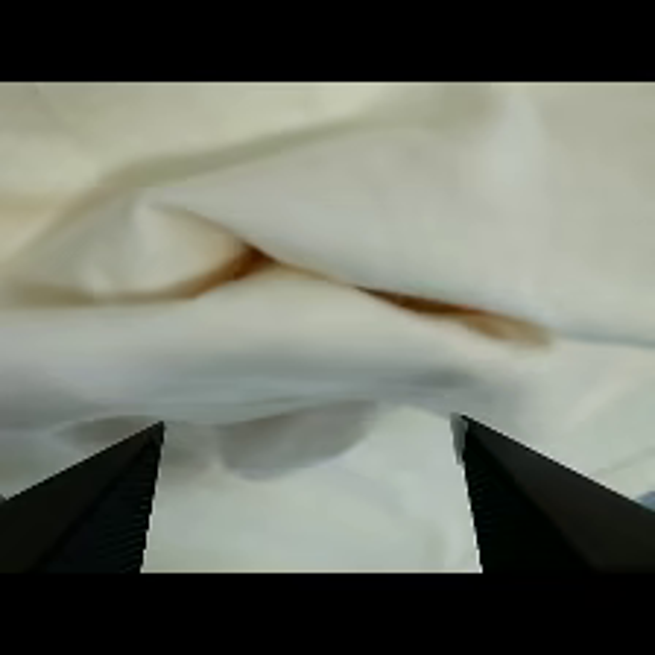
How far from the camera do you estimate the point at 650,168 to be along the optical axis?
0.192m

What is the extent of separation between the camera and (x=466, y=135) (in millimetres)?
173
